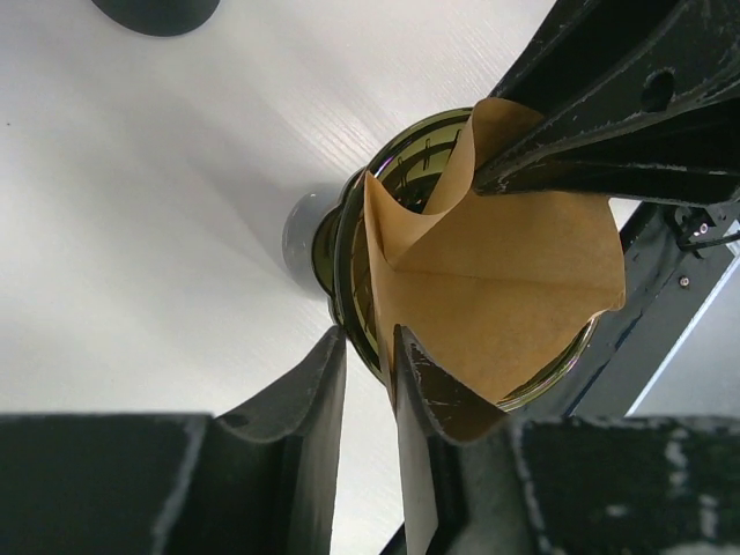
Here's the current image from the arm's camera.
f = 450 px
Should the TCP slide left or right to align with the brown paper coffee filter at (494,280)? To center on the brown paper coffee filter at (494,280), the arm must translate right.
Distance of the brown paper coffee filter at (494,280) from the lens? The depth of the brown paper coffee filter at (494,280) is 0.165 metres.
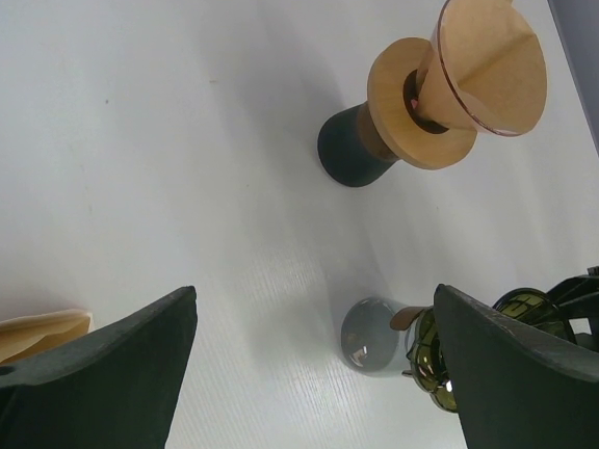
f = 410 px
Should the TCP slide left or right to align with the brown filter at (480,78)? To center on the brown filter at (480,78), the arm must translate right.
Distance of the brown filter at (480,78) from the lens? The depth of the brown filter at (480,78) is 0.343 metres.
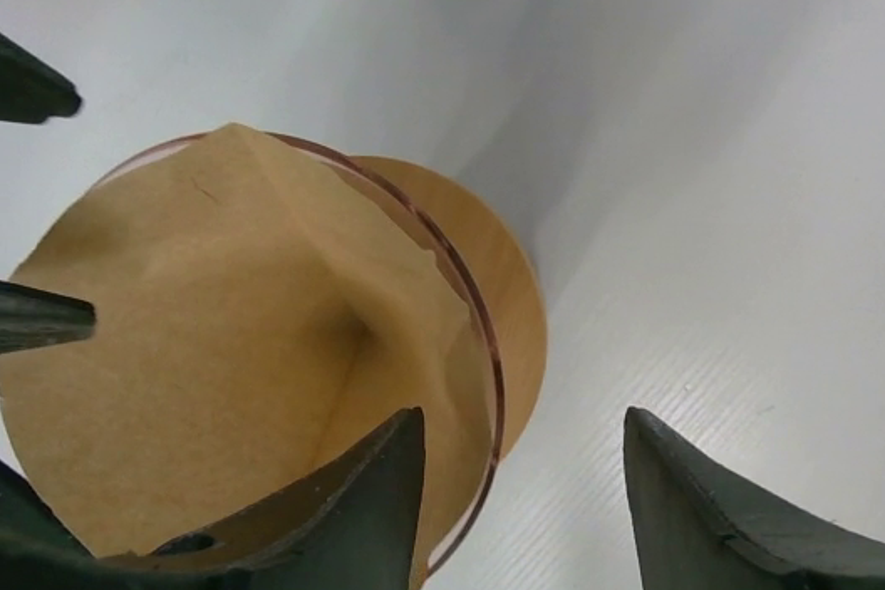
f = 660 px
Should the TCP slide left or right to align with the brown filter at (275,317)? To center on the brown filter at (275,317), the arm must translate left.
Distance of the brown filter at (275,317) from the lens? The depth of the brown filter at (275,317) is 0.192 metres.
